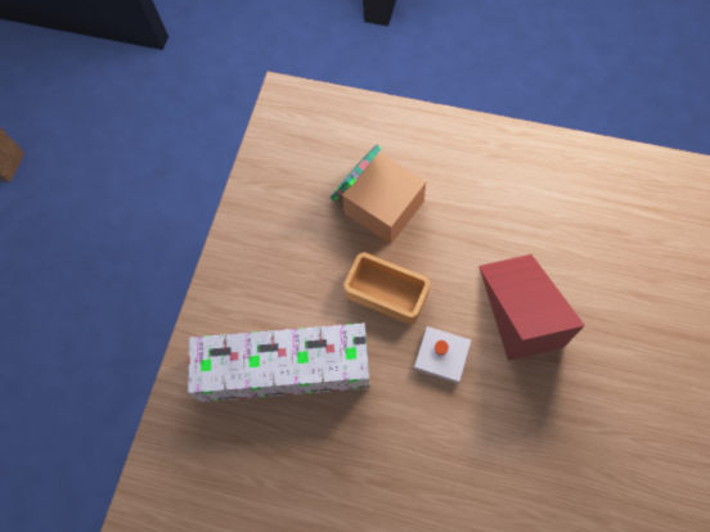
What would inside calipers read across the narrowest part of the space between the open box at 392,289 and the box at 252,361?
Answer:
approximately 4.2 cm
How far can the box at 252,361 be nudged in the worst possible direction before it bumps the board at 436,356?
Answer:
approximately 6.6 cm
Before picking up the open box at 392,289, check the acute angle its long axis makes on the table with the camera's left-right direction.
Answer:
approximately 24°
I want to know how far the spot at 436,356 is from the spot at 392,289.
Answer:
approximately 12.2 cm
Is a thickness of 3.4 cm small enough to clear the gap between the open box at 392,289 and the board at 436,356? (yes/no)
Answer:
no
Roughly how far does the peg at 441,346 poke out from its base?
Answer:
approximately 0.9 cm
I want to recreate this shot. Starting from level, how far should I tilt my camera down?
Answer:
approximately 70°
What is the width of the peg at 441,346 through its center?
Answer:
approximately 2.0 cm
